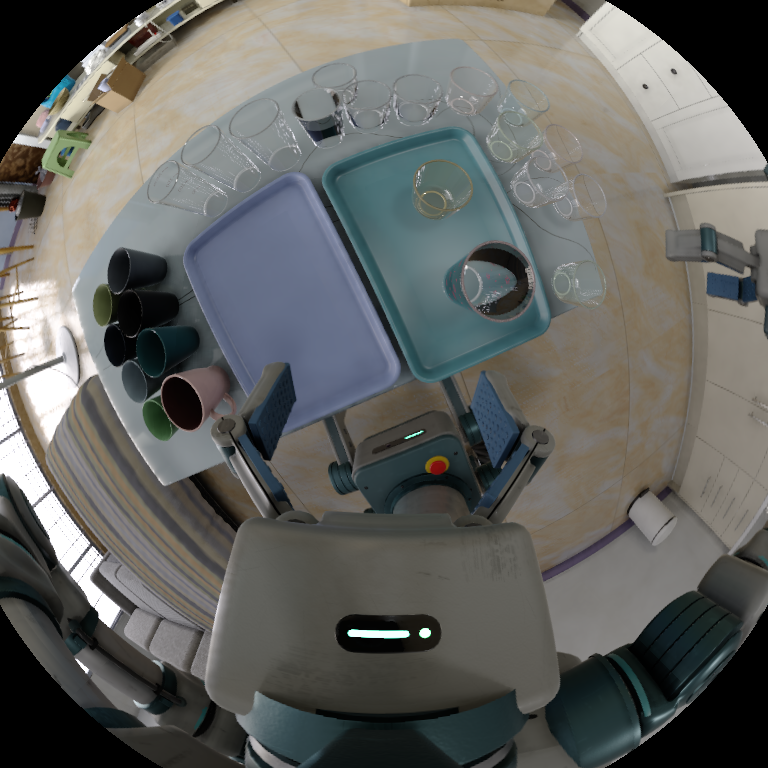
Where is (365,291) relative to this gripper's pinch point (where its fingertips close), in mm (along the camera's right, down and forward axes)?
(-25, -121, 199)

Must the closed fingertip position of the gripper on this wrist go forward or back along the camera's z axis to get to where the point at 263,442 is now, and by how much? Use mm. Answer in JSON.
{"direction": "back", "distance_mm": 37}

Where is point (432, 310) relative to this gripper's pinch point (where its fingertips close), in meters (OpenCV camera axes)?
(0.067, -0.103, 0.222)

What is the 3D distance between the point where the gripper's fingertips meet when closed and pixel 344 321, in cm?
24.9

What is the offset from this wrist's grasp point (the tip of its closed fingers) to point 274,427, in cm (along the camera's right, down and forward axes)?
(-4.9, 1.9, -2.5)

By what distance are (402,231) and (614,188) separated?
1161 millimetres

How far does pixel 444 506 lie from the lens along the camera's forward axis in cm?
44.1

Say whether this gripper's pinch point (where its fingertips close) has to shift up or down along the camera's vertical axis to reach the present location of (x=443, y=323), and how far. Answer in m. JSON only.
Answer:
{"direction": "up", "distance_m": 0.086}

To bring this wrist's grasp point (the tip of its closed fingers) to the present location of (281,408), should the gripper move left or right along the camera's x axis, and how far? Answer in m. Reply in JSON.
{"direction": "left", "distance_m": 0.049}

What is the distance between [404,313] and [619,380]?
115.8cm

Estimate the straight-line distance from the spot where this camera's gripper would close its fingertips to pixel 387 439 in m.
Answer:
0.449

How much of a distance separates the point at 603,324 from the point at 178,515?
72.91 inches

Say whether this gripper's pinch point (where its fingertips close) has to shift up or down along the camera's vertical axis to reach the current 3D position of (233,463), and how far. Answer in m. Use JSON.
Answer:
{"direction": "down", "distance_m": 0.029}

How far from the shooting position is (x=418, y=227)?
0.320 metres

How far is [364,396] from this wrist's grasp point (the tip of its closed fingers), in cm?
24.9

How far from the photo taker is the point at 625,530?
1.188 metres

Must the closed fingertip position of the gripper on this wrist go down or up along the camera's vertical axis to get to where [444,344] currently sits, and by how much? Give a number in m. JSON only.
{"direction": "up", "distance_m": 0.057}

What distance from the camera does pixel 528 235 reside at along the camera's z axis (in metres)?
0.320

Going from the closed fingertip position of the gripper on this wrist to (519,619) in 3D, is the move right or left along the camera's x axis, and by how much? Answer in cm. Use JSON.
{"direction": "right", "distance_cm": 2.6}

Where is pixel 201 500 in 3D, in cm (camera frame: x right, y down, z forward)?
(-78.3, 50.0, 88.4)
